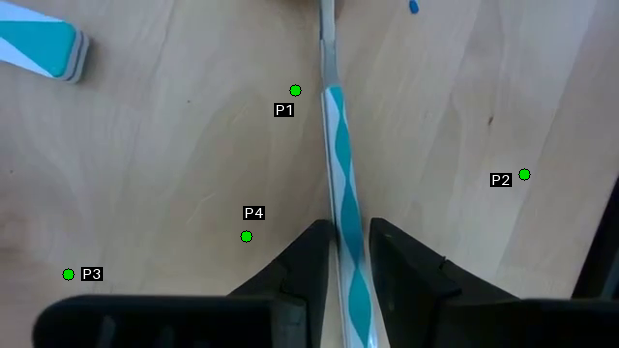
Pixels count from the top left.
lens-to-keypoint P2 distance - 4.9 inches
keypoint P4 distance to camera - 4.1 inches
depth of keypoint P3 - 3.7 inches
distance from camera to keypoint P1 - 4.0 inches
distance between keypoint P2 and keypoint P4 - 4.4 inches
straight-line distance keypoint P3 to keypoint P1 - 3.5 inches
